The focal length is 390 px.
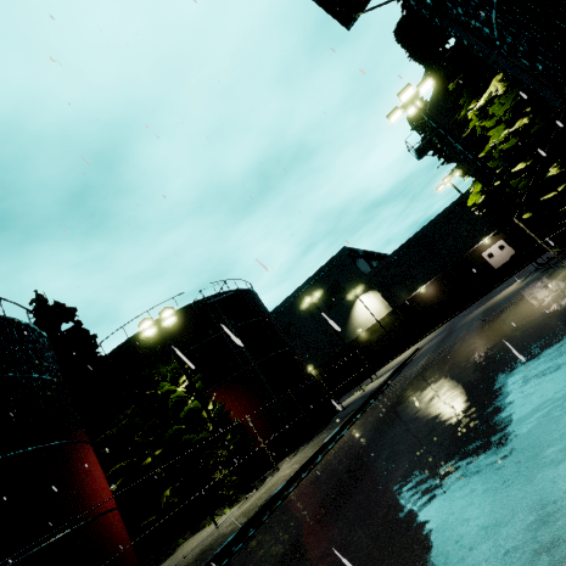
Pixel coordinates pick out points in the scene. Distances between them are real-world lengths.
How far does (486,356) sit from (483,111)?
10657mm

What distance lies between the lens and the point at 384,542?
217 inches

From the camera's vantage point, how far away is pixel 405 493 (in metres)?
6.59

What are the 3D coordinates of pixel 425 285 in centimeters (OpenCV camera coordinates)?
(1901, 1, 5482)

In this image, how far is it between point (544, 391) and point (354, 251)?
176ft

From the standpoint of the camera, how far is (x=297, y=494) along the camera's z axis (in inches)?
493

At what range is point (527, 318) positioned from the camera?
14237mm

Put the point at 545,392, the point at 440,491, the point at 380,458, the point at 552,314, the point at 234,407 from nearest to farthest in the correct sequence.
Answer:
1. the point at 440,491
2. the point at 545,392
3. the point at 380,458
4. the point at 552,314
5. the point at 234,407

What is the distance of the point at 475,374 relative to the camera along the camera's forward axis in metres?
11.4

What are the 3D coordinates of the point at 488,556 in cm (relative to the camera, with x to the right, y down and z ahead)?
(177, 236, 384)

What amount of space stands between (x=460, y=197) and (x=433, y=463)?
48.8 m

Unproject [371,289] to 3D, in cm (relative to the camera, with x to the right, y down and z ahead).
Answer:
(1208, 54, 5552)

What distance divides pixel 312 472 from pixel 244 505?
5.03m

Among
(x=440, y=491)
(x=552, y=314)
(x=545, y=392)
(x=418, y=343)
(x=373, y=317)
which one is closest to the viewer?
(x=440, y=491)

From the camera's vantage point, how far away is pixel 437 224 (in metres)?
51.9

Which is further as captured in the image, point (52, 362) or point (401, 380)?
point (401, 380)

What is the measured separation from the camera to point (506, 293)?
30.7 metres

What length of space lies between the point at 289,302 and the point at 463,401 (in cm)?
5171

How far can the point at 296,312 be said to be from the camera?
6134 centimetres

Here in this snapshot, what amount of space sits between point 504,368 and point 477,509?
599 centimetres

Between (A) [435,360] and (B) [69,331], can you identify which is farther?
(B) [69,331]

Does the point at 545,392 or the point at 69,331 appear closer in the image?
the point at 545,392

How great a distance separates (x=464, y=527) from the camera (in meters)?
4.55
